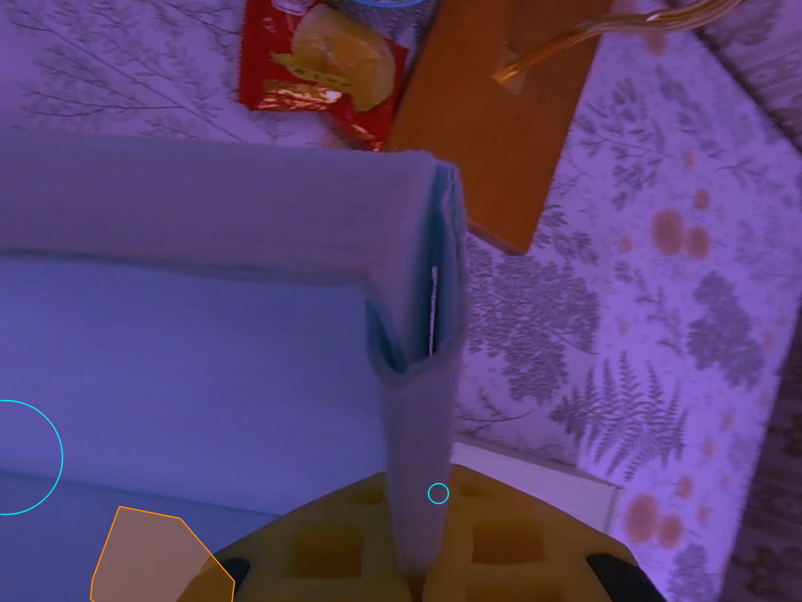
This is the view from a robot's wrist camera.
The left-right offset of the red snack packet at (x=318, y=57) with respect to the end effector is 48 millimetres to the left.
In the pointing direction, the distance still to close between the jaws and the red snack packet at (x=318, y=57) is 240 millimetres.
